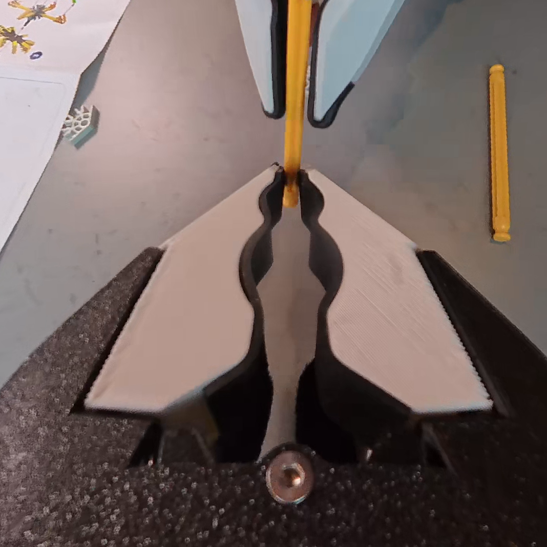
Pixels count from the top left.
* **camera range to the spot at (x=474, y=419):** 2.6 inches
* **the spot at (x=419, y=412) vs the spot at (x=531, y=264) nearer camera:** The spot at (x=419, y=412)
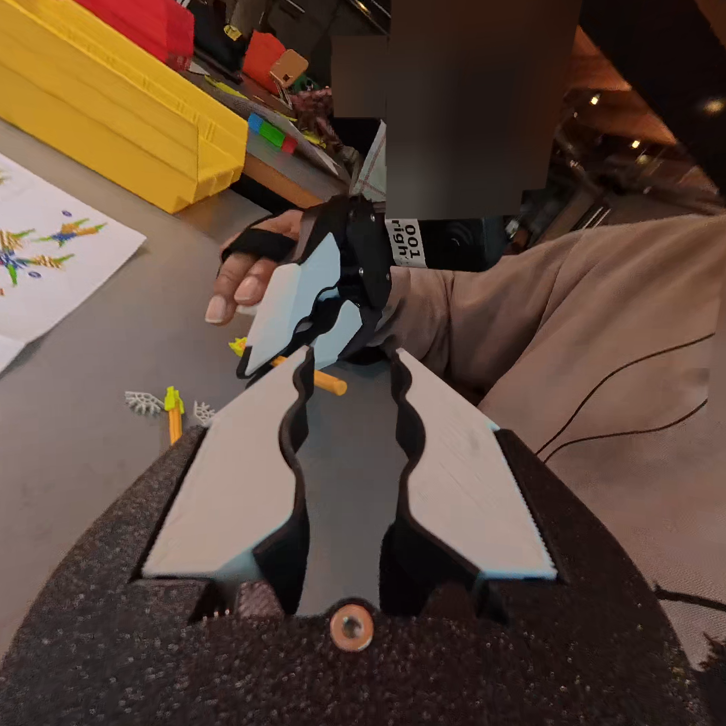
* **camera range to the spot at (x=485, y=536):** 2.6 inches
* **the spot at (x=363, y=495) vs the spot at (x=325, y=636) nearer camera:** The spot at (x=325, y=636)
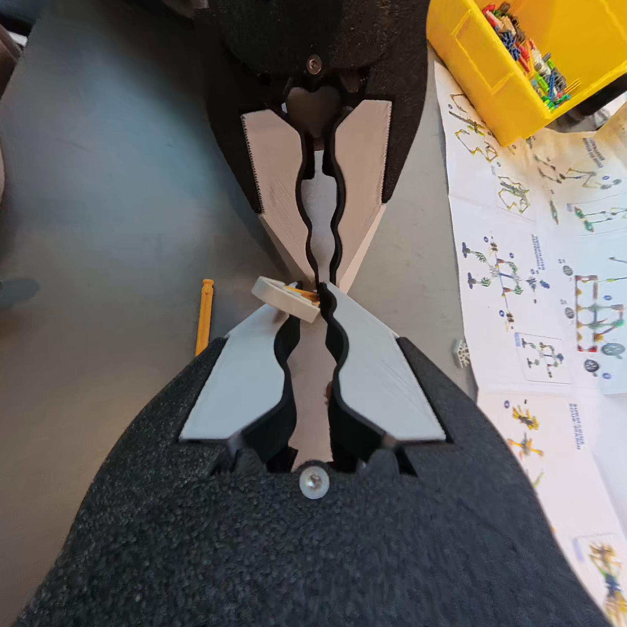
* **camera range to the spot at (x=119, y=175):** 6.1 inches
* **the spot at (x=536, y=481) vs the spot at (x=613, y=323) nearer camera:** The spot at (x=536, y=481)
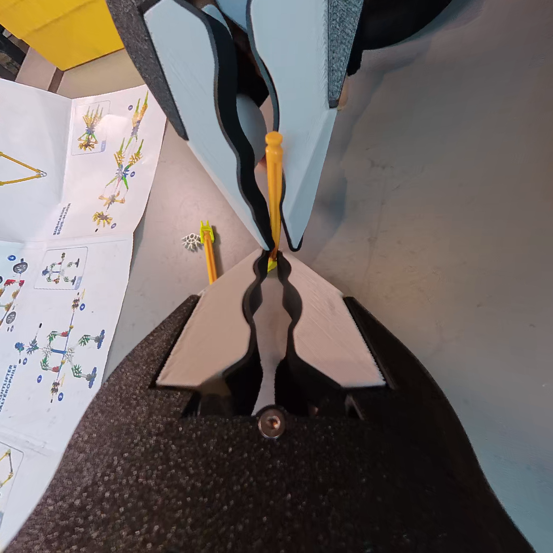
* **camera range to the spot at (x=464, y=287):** 4.9 inches
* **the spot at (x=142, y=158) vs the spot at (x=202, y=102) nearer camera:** The spot at (x=202, y=102)
